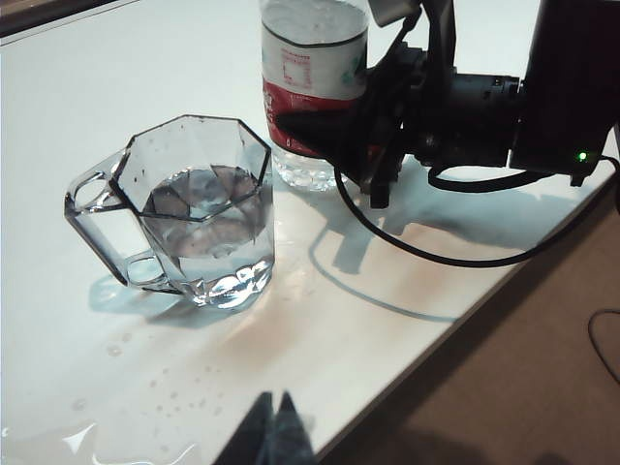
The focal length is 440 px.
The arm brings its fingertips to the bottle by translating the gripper 0.4 centimeters to the right, 5.4 centimeters up and 22.1 centimeters forward.
